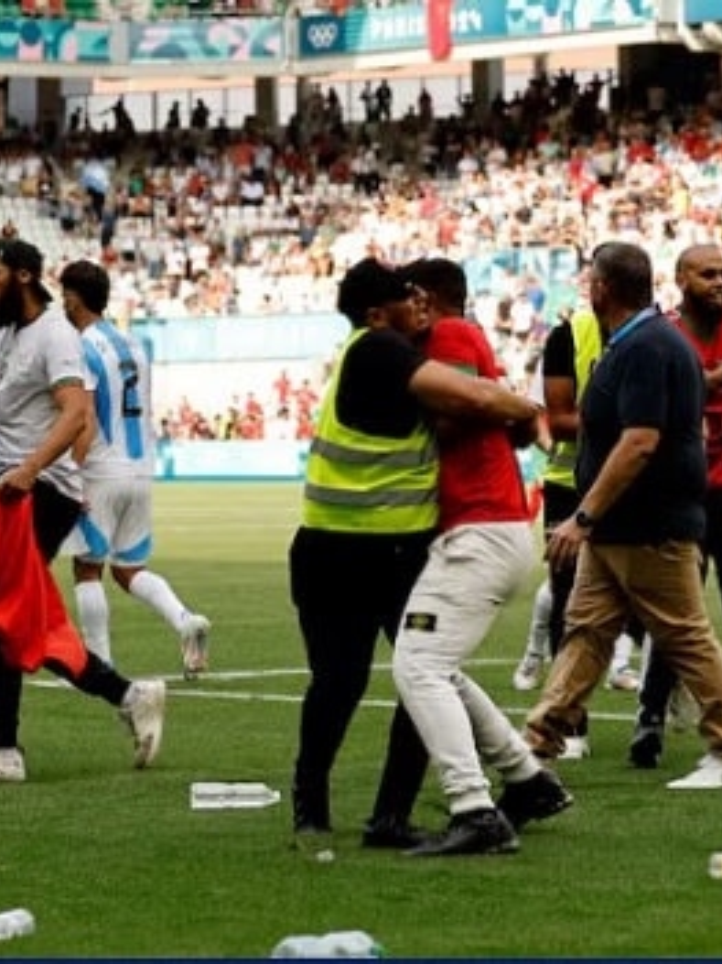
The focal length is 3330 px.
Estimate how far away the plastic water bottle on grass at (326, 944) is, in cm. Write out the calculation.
Edge pixels: (273, 947), (381, 947)
Physical size: about 27.5 cm
Apparent size = 381 - 273 = 108 px
Distance from the camera = focal length * physical size / apparent size = 3330 * 27.5 / 108 = 847.9 cm
